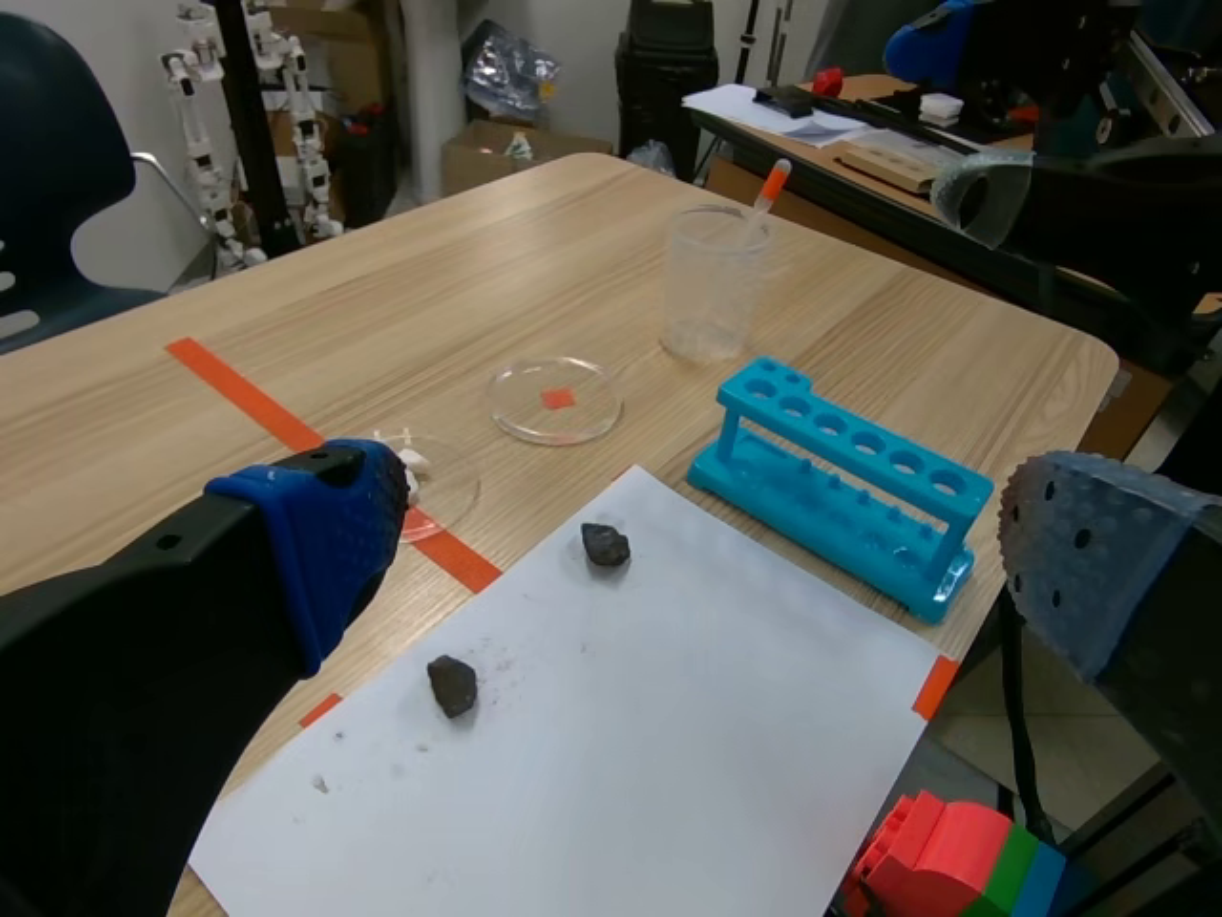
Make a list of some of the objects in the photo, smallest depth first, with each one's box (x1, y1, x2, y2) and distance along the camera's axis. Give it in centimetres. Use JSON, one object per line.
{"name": "black rock", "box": [428, 655, 477, 718], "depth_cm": 33.2}
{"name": "white paper sheet", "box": [191, 468, 938, 917], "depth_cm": 34.9}
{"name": "black rock", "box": [580, 523, 630, 567], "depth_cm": 40.1}
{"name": "blue test tube rack", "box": [687, 357, 993, 623], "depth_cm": 41.6}
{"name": "clear petri dish", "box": [367, 426, 481, 543], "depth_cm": 44.6}
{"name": "clear petri dish", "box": [489, 357, 622, 445], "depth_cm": 51.5}
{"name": "red toy block", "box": [540, 388, 577, 411], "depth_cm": 51.8}
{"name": "dark blue chair", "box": [0, 13, 164, 353], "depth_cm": 92.3}
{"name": "white paper sheet", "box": [684, 84, 867, 145], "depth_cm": 115.2}
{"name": "cardboard box", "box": [263, 94, 344, 159], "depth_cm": 185.5}
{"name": "cardboard box", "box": [271, 0, 393, 117], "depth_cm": 214.0}
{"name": "cardboard box", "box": [441, 120, 613, 197], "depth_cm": 215.4}
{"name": "silver plastic bag", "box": [464, 21, 559, 122], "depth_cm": 227.4}

